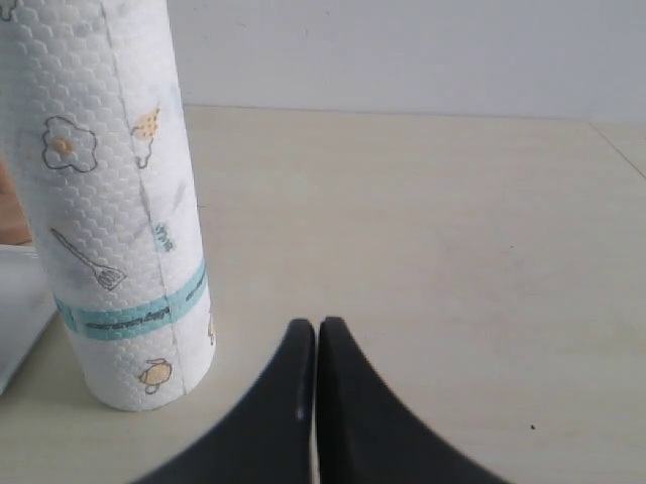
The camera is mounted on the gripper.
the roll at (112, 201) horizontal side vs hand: left
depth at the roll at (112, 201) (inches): 9
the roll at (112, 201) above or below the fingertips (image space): above
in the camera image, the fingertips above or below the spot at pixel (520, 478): above
